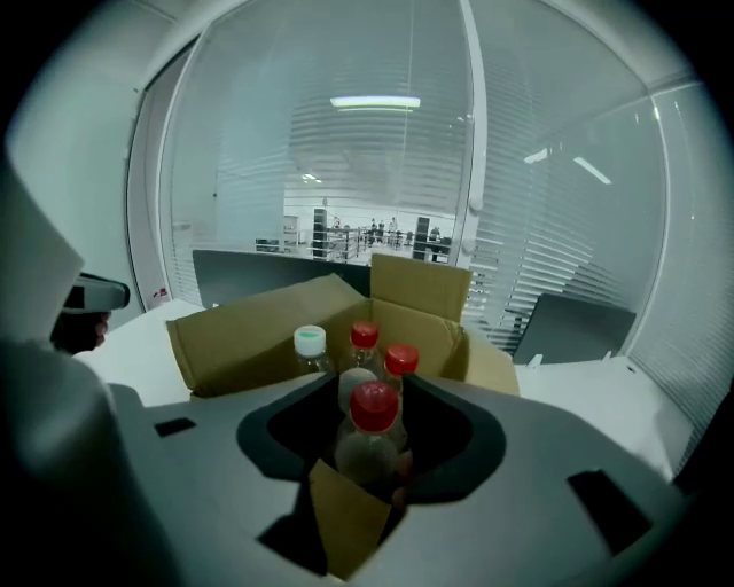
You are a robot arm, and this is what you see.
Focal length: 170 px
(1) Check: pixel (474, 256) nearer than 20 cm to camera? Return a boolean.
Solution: False
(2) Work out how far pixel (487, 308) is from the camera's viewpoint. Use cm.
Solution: It's roughly 41 cm from the lens.
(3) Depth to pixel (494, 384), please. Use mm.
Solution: It's roughly 150 mm from the lens.
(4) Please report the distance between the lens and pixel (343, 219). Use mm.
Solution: 431 mm, roughly.
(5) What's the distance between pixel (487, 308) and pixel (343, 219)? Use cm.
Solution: About 45 cm apart.
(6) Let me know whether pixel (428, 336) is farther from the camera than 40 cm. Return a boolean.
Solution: False
